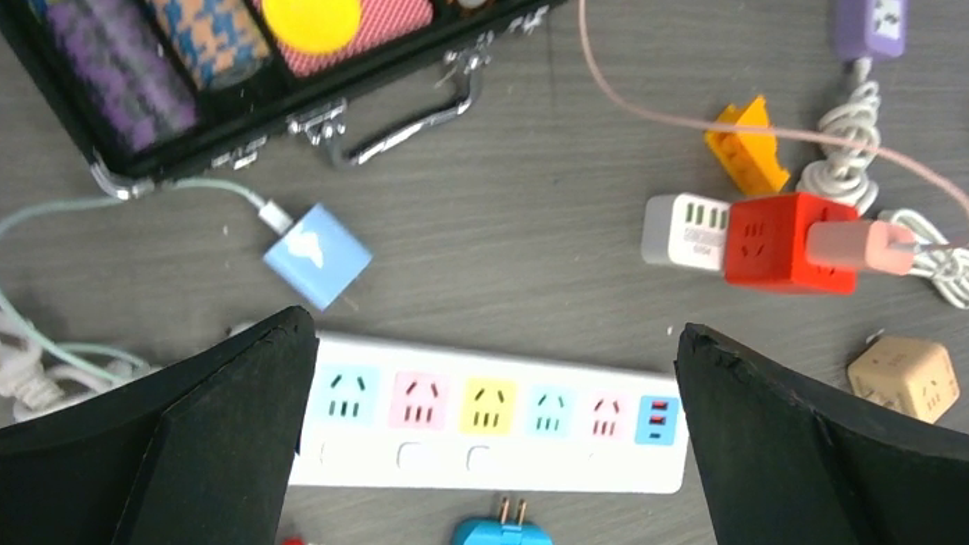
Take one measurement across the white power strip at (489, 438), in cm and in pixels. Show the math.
Physical size ≈ 8.0 cm
Opposite edges: (487, 489), (493, 355)
Size in the image = √((493 − 487)² + (489 − 355)²) = 134 px
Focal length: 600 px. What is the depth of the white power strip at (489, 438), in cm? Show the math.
Distance = focal length × physical size / size in the image = 600 × 8.0 / 134 = 35.8 cm
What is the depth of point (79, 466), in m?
0.07
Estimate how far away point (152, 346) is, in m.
0.31
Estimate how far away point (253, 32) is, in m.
0.29
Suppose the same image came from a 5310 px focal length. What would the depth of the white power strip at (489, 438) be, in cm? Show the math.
Distance = focal length × physical size / size in the image = 5310 × 8.0 / 134 = 317.0 cm
